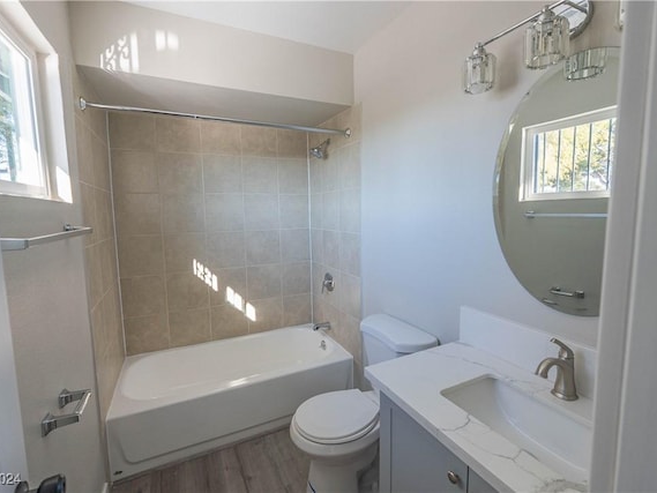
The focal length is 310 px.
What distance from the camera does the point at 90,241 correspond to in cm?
155

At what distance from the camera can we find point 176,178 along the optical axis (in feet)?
7.85

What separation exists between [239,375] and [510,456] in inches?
90.5

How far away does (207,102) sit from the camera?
196cm

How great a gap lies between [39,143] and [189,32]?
958 mm

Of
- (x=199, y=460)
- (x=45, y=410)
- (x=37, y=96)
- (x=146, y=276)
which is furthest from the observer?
(x=146, y=276)

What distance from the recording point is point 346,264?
2306 mm

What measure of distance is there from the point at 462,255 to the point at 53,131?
1809 millimetres

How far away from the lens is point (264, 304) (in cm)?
280

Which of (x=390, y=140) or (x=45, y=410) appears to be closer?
(x=45, y=410)

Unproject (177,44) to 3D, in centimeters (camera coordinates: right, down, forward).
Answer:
(-80, -107, 163)

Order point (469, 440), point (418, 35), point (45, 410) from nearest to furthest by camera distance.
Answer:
point (469, 440) → point (45, 410) → point (418, 35)

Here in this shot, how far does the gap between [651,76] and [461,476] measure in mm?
943

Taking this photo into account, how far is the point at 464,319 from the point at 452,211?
486mm

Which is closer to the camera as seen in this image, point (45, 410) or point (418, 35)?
point (45, 410)

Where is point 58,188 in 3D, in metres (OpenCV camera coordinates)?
(-1.12, -0.24, 1.27)

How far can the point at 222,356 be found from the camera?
260cm

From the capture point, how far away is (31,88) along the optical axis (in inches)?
45.9

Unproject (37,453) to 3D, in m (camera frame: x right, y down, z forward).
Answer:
(-0.86, 0.61, 0.90)

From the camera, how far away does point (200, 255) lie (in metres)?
2.53

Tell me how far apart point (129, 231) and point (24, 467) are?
1.99 metres

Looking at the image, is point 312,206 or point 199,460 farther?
point 312,206

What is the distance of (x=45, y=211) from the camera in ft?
3.42
